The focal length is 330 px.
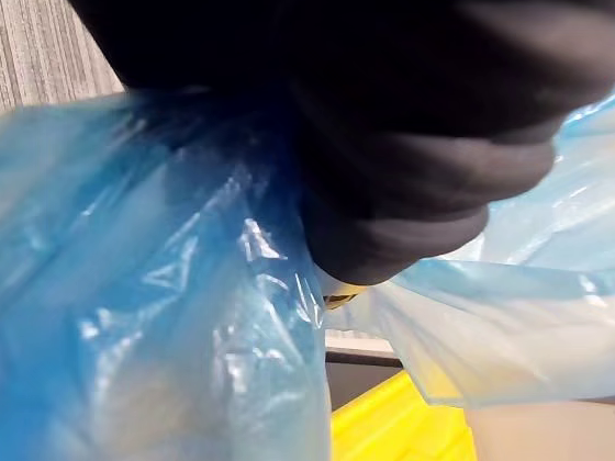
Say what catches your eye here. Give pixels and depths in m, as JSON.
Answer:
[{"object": "bag", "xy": [153, 334], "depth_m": 0.098}]

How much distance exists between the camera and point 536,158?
6.3 cm

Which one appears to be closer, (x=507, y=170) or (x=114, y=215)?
(x=507, y=170)

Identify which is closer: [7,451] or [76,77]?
[7,451]

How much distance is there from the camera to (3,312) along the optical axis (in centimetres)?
9.8

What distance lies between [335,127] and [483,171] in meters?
0.029

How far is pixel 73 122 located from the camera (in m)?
0.121

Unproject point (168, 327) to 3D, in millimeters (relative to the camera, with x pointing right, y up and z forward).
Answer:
(-42, -29, 99)

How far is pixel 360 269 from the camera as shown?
0.088 m

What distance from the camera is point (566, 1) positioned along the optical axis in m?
0.041

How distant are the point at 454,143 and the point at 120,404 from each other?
110mm

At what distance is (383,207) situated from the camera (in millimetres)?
75

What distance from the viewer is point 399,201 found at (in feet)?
0.233

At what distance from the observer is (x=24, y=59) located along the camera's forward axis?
527 millimetres

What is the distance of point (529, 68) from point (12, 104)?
2.245 feet

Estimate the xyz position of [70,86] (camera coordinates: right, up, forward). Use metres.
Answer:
(-0.389, 0.236, 0.561)

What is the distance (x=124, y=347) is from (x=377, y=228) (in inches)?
3.13

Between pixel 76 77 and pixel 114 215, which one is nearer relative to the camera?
pixel 114 215
